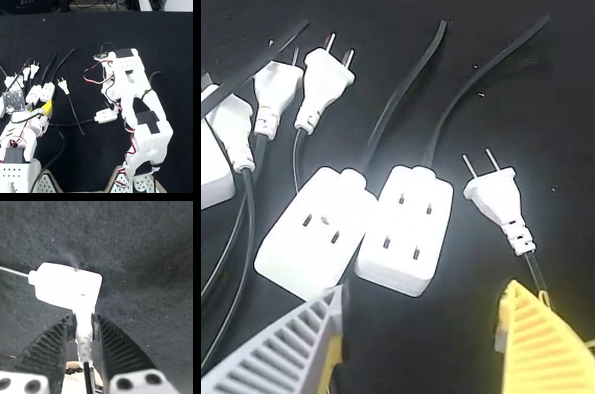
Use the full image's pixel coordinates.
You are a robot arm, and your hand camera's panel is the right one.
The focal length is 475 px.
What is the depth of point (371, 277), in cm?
18.7
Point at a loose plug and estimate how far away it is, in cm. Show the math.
Position in the image: (494, 199)
Opposite edges: (478, 209), (520, 197)
Size in the image = √((520 − 478)² + (209 − 197)²) = 44 px
Physical size ≈ 2.0 cm
Depth = focal length × physical size / size in the image = 475 × 2.0 / 44 = 21.6 cm
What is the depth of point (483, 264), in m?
0.209
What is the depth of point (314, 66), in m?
0.232
